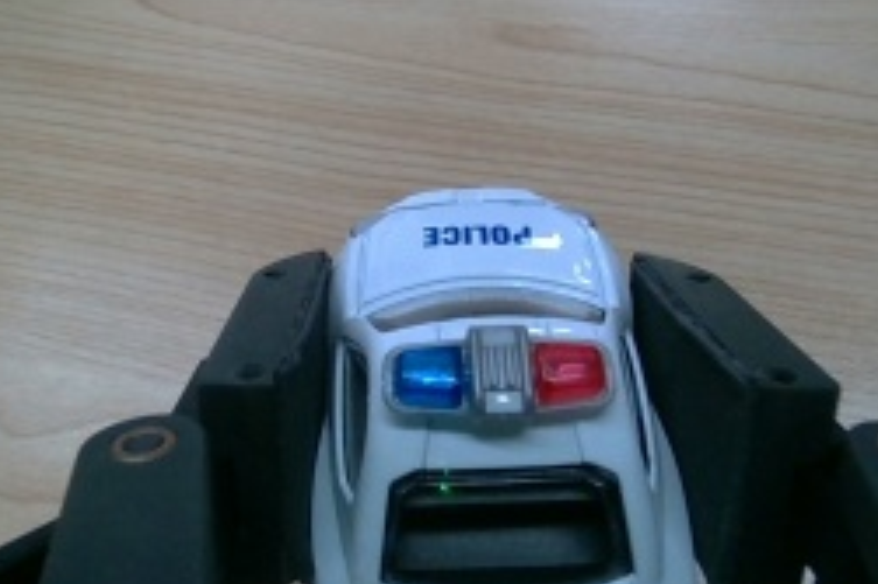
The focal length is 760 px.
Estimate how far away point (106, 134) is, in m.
0.170
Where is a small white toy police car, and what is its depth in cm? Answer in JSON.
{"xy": [505, 550], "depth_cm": 7.3}
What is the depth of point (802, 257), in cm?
13.8
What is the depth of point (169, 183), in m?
0.161
